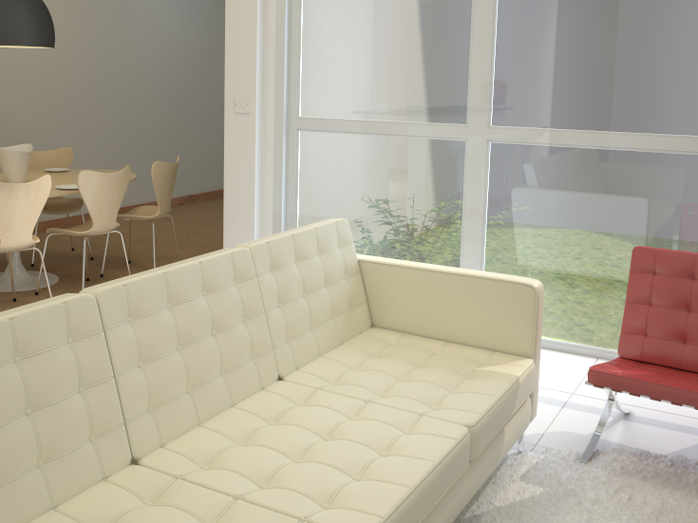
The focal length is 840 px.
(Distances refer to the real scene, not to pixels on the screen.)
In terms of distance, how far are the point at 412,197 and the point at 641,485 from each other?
7.71 feet

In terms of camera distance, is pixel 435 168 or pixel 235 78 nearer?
pixel 435 168

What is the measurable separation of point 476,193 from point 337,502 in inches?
120

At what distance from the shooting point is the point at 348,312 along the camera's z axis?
3596 mm

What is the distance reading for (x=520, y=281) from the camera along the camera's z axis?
344 cm

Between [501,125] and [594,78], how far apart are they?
574mm

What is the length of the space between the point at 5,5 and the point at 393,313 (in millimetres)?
3642

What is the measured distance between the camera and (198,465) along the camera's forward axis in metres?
2.45

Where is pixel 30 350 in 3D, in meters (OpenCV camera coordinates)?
(-0.82, 0.23, 2.15)

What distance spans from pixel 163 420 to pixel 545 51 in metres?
3.19

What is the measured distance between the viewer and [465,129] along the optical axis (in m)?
4.98

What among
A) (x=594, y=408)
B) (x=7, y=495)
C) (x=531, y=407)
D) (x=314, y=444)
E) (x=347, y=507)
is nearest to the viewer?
(x=7, y=495)

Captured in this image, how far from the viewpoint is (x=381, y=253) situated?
5.40m

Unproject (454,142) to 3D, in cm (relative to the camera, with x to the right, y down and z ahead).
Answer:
(63, -71, 504)

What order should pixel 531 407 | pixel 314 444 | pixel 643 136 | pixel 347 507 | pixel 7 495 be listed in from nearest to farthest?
pixel 7 495 < pixel 347 507 < pixel 314 444 < pixel 531 407 < pixel 643 136

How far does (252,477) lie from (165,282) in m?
0.66

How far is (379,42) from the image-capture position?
202 inches

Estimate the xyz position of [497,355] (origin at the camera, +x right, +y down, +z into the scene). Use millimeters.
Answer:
(598, 377, 3482)

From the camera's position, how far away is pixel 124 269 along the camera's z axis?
6.62m

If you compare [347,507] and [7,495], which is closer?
[7,495]

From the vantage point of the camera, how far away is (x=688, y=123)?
444 centimetres

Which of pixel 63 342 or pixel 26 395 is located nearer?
pixel 26 395

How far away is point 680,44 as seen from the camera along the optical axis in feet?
14.4
